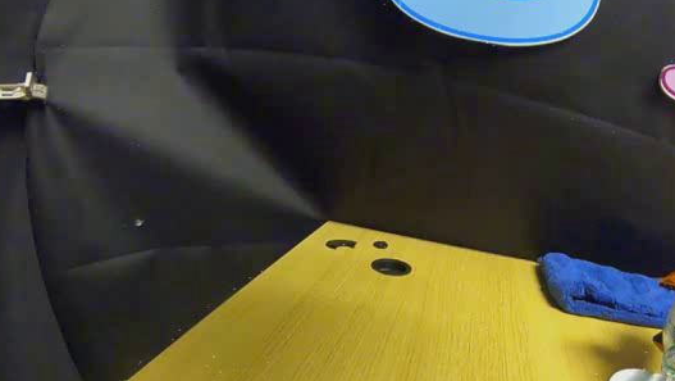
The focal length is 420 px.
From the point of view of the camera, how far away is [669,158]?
440 mm

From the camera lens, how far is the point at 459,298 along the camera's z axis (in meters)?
0.47

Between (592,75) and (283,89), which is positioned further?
(283,89)

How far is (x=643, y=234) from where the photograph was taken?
49.3cm

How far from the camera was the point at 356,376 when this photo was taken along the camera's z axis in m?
0.31

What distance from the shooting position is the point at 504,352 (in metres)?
0.35

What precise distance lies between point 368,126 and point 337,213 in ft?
0.56

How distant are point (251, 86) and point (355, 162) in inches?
8.10

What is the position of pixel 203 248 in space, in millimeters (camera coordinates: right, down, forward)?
(-222, 99, 640)

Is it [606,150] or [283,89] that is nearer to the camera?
[606,150]

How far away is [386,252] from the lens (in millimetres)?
599

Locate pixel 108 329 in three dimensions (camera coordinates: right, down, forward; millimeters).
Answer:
(-403, 242, 584)

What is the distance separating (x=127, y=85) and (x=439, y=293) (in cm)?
56.8

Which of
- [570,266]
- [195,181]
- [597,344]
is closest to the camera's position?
[597,344]

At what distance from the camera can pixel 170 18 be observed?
0.56 meters

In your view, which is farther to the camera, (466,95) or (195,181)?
(195,181)

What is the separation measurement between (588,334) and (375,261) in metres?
0.31

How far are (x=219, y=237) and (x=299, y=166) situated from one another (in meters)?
0.18

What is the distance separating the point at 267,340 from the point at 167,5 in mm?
567

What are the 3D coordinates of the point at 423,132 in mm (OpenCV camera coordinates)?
(117, -93, 558)

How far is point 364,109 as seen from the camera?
570mm

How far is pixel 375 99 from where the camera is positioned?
1.831ft

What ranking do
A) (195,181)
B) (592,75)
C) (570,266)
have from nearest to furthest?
(592,75), (570,266), (195,181)
